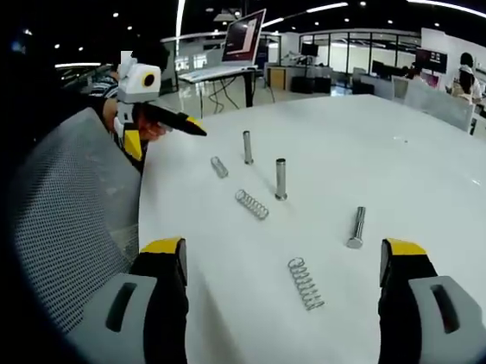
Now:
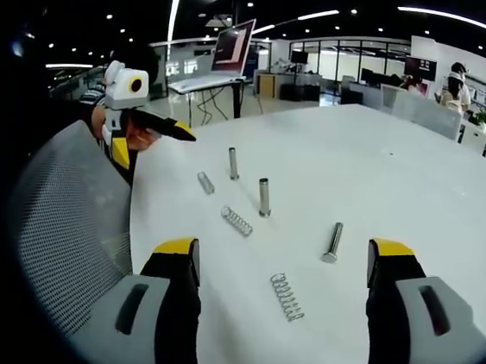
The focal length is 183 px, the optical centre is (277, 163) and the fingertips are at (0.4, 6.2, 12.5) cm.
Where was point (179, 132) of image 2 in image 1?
[190, 126]
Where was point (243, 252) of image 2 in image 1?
[258, 236]
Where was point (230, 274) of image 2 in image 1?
[244, 259]
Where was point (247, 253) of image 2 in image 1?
[262, 237]
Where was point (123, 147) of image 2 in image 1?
[135, 139]
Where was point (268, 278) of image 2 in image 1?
[285, 263]
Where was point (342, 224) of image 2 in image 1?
[365, 208]
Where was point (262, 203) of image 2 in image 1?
[279, 186]
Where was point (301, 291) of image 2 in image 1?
[321, 279]
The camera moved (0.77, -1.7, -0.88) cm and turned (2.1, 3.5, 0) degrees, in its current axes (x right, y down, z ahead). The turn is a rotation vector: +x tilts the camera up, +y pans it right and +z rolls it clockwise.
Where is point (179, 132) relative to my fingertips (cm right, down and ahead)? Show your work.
In image 1: (190, 126)
Lens distortion: too large to triangulate
Depth by eye: about 27.5 cm
Right of the camera: about -16.4 cm
Down from the camera: about -5.2 cm
From the fingertips = (right, down, depth) - fingertips = (-16.4, -5.2, 27.5) - (0.4, 6.2, 12.5) = (-16.8, -11.4, 15.0) cm
Would the fingertips close on that exact spot? no
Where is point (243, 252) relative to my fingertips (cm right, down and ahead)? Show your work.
In image 1: (258, 236)
Lens distortion: small
Corrected for the turn = (258, 236) rotated by (-2.1, -3.5, 0) degrees = (246, 245)
Parallax in y = 245 - 252 = -7 px, too small to triangulate
Depth by eye: about 19.3 cm
Right of the camera: about -3.9 cm
Down from the camera: about 10.4 cm
From the fingertips = (right, down, depth) - fingertips = (-3.9, 10.4, 19.3) - (0.4, 6.2, 12.5) = (-4.3, 4.2, 6.8) cm
Would the fingertips close on that exact spot? no
